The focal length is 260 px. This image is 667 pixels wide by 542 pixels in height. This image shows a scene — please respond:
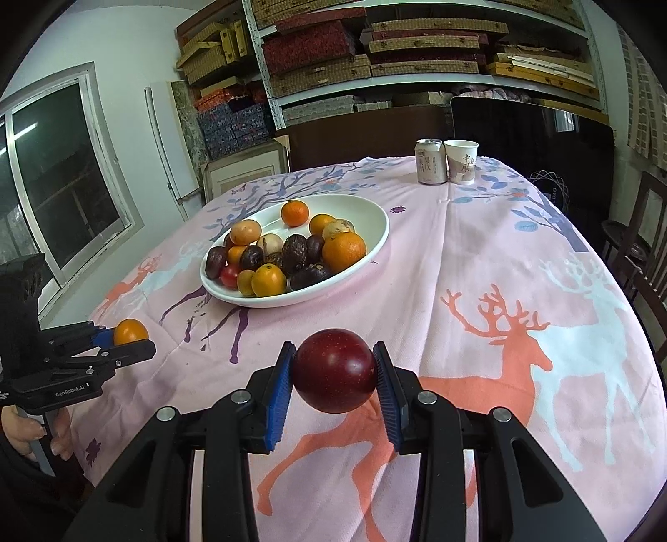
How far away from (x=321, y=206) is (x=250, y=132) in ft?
4.331

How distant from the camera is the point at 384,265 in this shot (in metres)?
0.291

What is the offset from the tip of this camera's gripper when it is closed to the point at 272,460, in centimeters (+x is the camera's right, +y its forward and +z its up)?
(-4.3, 1.1, -8.3)

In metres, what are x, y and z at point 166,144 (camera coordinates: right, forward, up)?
(-1.041, 1.155, 0.865)

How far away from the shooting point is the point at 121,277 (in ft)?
3.362

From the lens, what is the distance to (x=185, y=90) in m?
1.128

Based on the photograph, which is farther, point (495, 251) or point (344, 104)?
point (344, 104)

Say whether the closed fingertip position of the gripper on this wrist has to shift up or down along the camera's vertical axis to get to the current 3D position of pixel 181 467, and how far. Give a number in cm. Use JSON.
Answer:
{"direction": "down", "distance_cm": 1.8}

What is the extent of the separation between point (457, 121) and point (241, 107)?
131.3 centimetres

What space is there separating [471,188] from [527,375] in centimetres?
38.0

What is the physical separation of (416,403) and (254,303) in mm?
190

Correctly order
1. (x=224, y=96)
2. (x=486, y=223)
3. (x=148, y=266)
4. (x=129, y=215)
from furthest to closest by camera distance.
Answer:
(x=224, y=96) > (x=129, y=215) > (x=148, y=266) > (x=486, y=223)

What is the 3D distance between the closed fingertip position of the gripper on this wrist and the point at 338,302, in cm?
13.1

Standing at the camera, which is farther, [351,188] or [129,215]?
[129,215]

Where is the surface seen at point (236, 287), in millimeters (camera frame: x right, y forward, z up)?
(-119, 295, -4)

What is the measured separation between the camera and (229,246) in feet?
1.113

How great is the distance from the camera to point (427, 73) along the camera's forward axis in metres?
0.851

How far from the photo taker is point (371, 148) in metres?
1.147

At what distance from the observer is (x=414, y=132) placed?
1038 mm

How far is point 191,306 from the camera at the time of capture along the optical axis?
311 millimetres

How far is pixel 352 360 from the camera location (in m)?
0.099

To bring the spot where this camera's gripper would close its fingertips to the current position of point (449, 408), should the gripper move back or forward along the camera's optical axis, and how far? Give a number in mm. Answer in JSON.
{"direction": "back", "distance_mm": 58}

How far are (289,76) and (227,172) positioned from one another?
27.23 inches

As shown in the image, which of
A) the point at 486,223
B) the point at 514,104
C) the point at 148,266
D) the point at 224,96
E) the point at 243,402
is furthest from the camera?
the point at 224,96

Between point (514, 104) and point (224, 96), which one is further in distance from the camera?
point (224, 96)

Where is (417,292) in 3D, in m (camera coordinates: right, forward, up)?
(0.081, 0.242, -0.008)

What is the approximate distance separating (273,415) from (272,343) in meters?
0.164
